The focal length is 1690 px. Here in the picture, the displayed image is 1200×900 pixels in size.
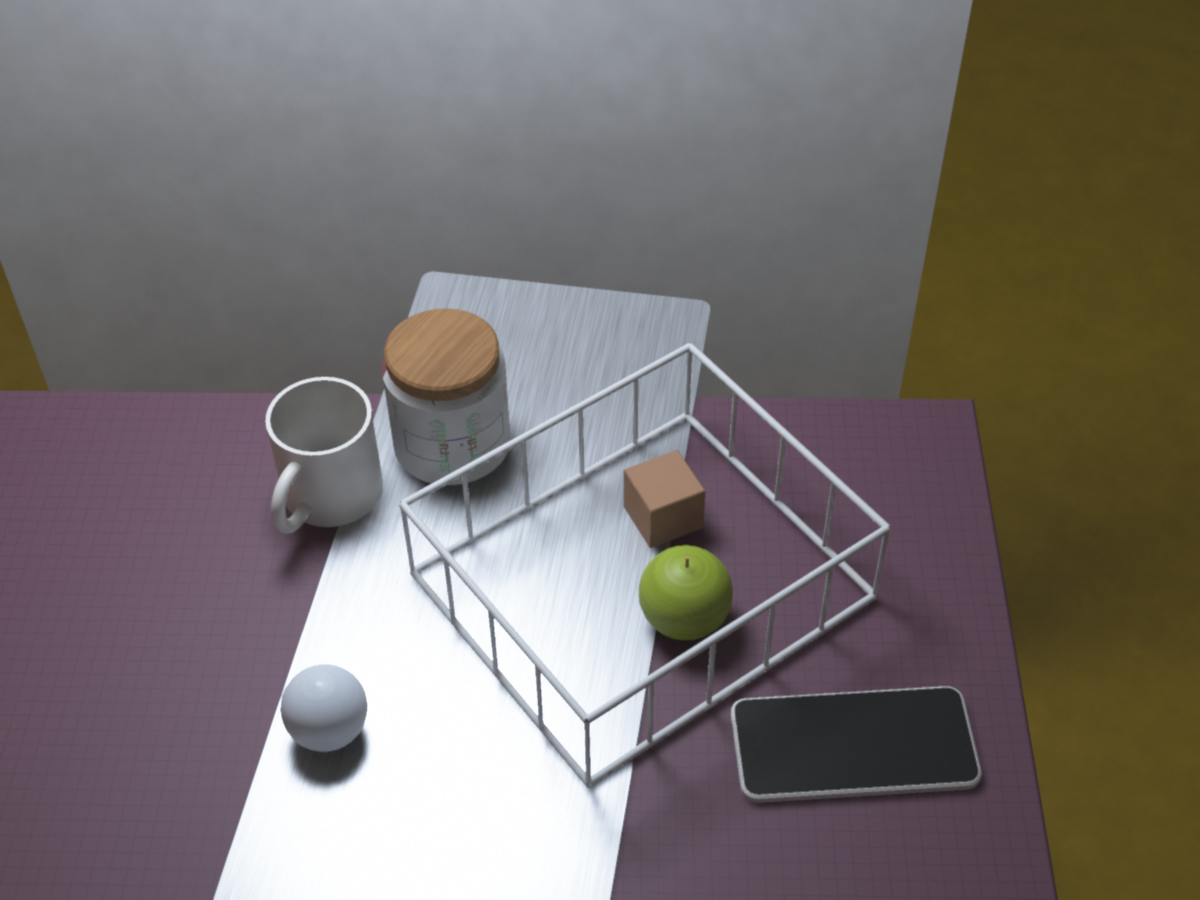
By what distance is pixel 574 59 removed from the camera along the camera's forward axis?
1.450m

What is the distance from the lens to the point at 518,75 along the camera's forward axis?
1463 millimetres

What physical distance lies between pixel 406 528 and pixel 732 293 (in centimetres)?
58.9

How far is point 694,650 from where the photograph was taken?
1070mm

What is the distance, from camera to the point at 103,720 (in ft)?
3.735

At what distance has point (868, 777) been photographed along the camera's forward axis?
1.096 metres

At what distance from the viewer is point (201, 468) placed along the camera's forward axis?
4.209 feet

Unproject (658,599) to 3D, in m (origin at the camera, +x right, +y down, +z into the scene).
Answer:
(0.039, 0.100, 1.138)

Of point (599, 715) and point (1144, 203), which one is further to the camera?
point (1144, 203)

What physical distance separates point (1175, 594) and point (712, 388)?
0.941 m

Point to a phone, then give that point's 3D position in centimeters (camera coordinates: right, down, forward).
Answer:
(854, 744), at (16.7, 19.3, 111.2)

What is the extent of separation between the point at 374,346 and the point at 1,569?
0.572 meters

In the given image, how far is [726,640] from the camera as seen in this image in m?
1.177

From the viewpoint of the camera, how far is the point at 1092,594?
235.2cm

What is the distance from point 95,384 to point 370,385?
0.289 meters

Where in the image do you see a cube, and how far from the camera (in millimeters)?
(663, 498), 1201 millimeters

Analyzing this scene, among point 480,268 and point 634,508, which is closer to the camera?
point 634,508

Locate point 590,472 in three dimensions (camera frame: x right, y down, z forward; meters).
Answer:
(-0.007, 0.017, 1.268)

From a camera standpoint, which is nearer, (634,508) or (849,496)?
(849,496)
